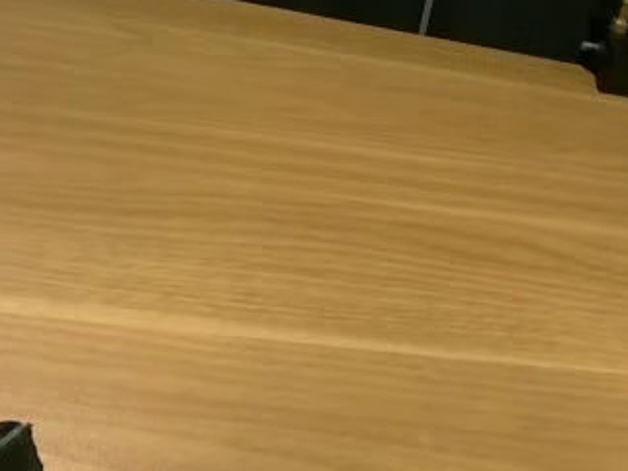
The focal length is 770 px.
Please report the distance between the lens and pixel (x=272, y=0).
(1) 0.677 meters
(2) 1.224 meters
(1) 0.677 meters
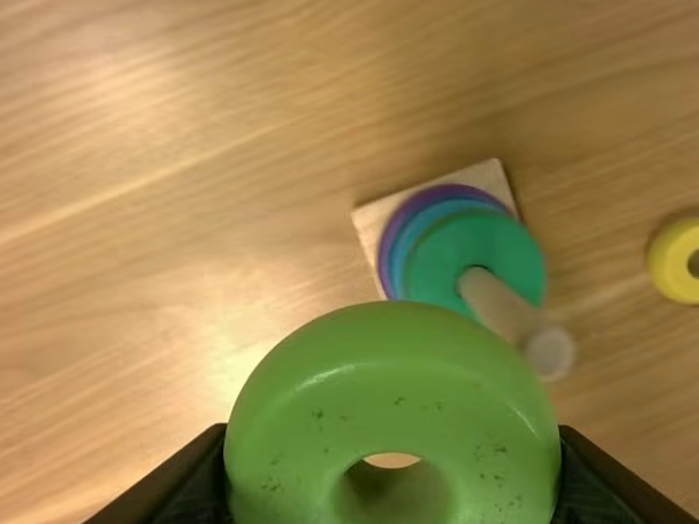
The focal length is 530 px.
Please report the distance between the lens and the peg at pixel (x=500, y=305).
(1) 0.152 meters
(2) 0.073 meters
(1) 0.152 meters
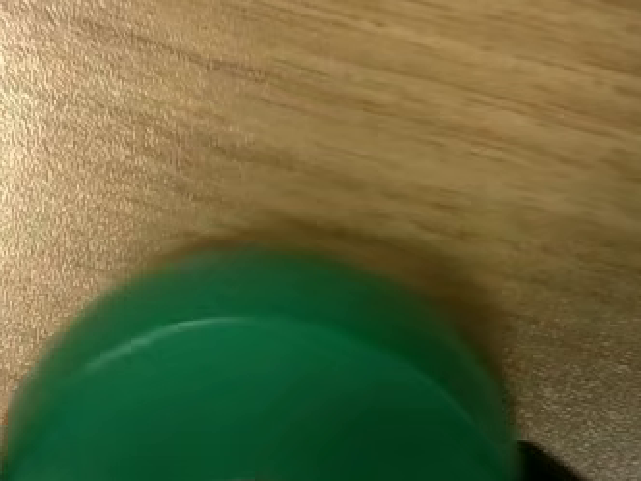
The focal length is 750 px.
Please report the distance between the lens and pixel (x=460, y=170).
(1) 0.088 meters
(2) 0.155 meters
(1) 0.088 meters
